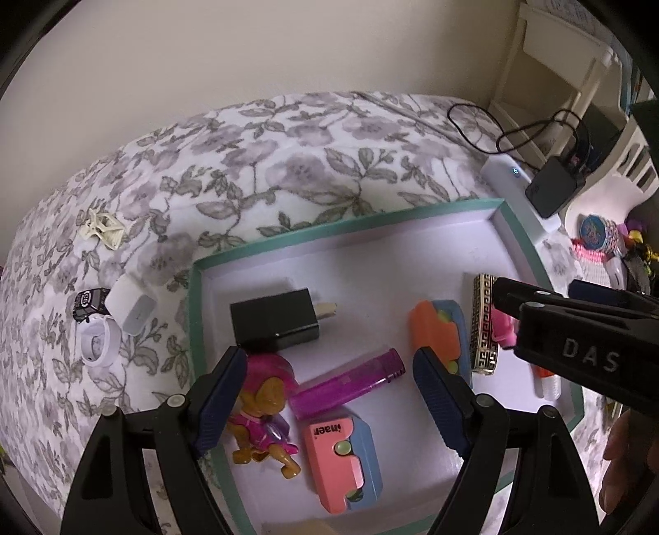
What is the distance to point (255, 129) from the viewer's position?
28.8 centimetres

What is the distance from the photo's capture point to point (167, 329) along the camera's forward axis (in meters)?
0.186

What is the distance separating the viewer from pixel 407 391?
0.164m

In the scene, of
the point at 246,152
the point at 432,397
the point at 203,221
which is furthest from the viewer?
the point at 246,152

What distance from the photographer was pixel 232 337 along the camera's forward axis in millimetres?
181

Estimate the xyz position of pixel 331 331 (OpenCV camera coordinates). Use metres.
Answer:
(0.002, 0.036, 0.182)

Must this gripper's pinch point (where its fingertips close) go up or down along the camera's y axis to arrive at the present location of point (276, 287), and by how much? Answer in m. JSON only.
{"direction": "up", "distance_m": 0.031}

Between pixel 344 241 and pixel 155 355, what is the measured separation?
0.193 metres

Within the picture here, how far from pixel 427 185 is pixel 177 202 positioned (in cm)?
27.7

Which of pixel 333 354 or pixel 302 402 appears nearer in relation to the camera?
pixel 302 402

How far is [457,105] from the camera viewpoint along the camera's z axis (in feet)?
1.073

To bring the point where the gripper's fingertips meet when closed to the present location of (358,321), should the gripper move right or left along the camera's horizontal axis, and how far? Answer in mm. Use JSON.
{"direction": "right", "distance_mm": 22}

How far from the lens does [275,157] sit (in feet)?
0.852

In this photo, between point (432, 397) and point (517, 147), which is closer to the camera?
point (432, 397)

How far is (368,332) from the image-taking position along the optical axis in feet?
0.596

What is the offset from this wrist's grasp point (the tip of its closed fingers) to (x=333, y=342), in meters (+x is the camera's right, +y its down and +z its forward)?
(0.004, 0.008, 0.049)

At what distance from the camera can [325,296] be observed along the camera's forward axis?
0.633ft

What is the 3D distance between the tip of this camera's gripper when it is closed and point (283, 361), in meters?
0.036

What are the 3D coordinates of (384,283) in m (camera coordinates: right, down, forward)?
(0.044, 0.001, 0.196)

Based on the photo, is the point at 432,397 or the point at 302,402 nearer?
the point at 432,397

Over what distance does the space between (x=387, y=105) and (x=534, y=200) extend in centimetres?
25.1

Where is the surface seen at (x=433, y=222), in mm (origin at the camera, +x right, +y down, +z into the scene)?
(95, -54, 210)

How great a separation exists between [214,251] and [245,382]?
13.1 centimetres

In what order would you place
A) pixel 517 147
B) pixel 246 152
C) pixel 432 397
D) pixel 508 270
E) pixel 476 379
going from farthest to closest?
pixel 517 147 > pixel 246 152 > pixel 508 270 > pixel 476 379 > pixel 432 397

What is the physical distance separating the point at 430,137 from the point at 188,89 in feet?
1.309

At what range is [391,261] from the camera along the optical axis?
0.204 meters

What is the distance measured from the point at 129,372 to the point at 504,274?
364mm
